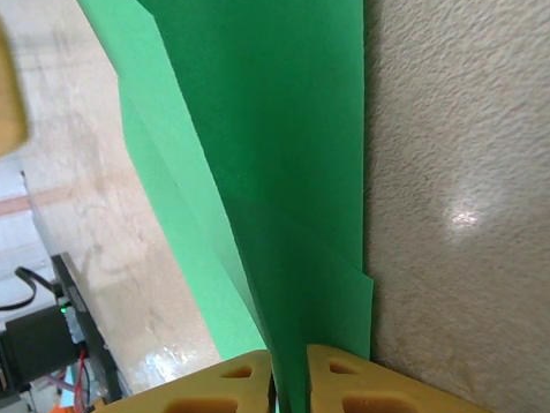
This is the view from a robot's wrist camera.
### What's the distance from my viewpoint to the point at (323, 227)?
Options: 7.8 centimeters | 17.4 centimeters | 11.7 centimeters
7.8 centimeters

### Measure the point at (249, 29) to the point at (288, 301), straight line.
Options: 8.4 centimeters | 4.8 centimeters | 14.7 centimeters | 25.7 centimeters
4.8 centimeters

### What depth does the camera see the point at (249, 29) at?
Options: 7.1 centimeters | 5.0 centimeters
7.1 centimeters

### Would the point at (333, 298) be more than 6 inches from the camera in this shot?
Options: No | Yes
No

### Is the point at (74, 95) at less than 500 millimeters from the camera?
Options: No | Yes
Yes

